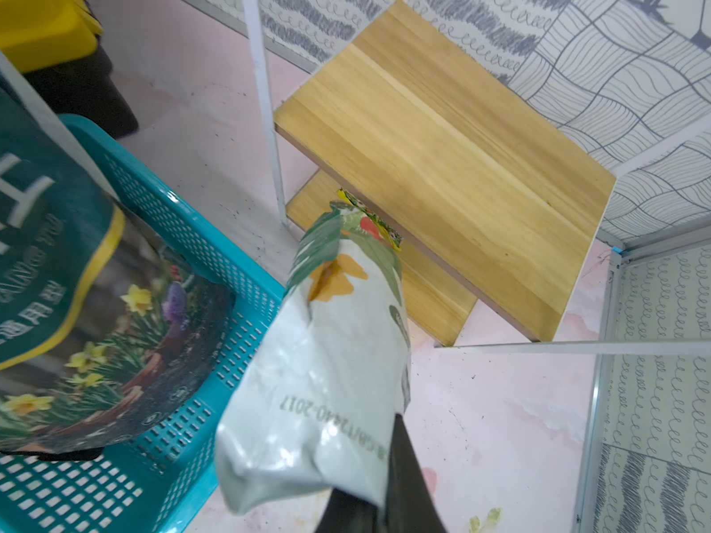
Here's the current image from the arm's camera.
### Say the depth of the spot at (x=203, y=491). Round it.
about 30 centimetres

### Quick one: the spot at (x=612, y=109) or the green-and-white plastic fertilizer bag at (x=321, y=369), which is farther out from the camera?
the spot at (x=612, y=109)

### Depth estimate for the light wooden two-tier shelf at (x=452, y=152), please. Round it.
about 27 centimetres

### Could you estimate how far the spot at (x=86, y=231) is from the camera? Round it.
about 20 centimetres

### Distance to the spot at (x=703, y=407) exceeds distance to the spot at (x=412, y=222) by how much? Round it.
about 12 centimetres

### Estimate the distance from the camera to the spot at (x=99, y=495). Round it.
about 30 centimetres

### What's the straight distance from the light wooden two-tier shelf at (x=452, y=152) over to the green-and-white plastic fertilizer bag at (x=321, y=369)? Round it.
about 25 centimetres

